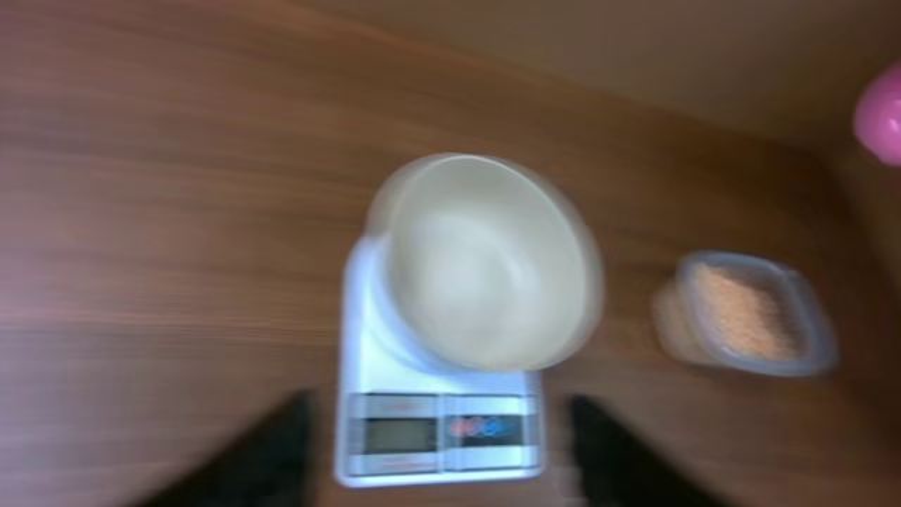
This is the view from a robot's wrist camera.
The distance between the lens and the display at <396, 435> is 32.8 cm.
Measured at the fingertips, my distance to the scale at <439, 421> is 26.4 cm.
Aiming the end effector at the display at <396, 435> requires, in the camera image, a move down.
